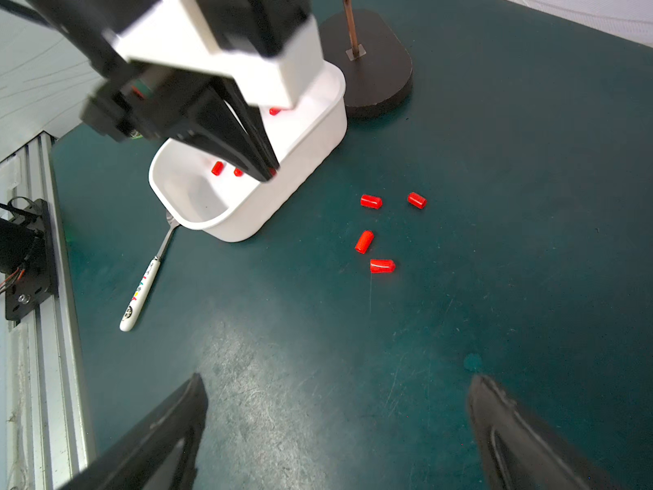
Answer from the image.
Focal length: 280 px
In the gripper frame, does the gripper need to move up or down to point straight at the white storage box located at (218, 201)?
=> down
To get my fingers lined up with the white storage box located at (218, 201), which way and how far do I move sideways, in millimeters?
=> left: 159
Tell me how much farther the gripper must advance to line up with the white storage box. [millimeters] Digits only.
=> 299
